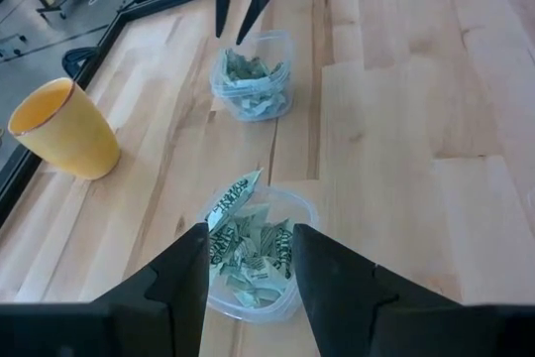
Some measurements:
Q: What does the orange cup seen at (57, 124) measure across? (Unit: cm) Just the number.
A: 8.1
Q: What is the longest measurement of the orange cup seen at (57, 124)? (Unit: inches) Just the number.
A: 4.9
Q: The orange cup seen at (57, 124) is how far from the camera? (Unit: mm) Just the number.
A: 322
